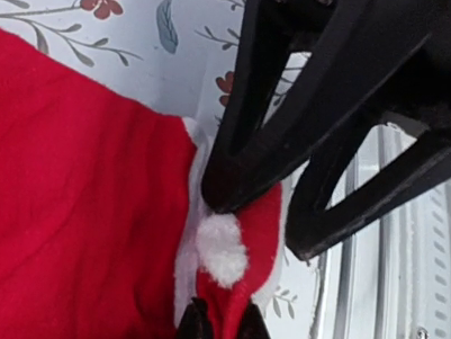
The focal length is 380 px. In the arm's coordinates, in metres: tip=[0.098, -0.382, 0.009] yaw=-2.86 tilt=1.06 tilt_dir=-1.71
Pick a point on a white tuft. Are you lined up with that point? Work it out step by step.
White tuft: at (222, 252)
Going straight down, the gripper lands at: (193, 317)
Gap right in the picture ~ -0.013 m, after correcting for the viewing angle (in raw pixels, the point is right of the landing spot)
Gap up in the picture ~ 0.015 m
Picture right, in the arm's axes = (cos(yaw), sin(yaw)) = (cos(-2.86), sin(-2.86)) = (-0.961, -0.278)
Picture up, in the arm's axes = (-sin(yaw), cos(yaw)) = (0.278, -0.961)
Move = gap right * picture right + gap up * picture up = -0.013 * (-0.961, -0.278) + 0.015 * (0.278, -0.961) = (0.017, -0.011) m
New position = tip + move = (0.098, -0.382) + (0.017, -0.011) = (0.115, -0.393) m
Distance to move = sqrt(0.017**2 + (-0.011)**2) = 0.02025 m
Lined up (within 0.02 m)? 0.02025 >= 0.02, so no
